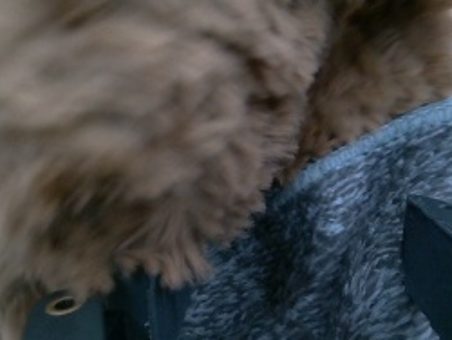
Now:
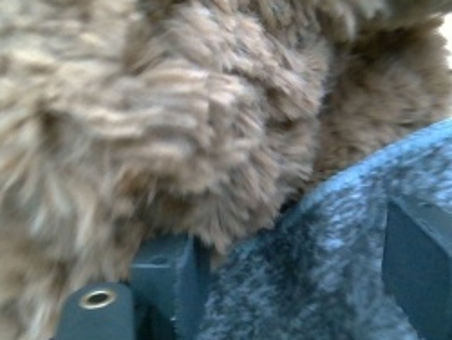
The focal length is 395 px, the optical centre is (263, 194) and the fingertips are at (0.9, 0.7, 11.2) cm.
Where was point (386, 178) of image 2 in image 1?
[390, 156]
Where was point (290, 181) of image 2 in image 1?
[279, 160]
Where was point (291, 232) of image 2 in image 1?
[284, 211]
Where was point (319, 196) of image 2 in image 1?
[317, 174]
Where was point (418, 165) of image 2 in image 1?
[428, 145]
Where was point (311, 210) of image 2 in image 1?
[309, 190]
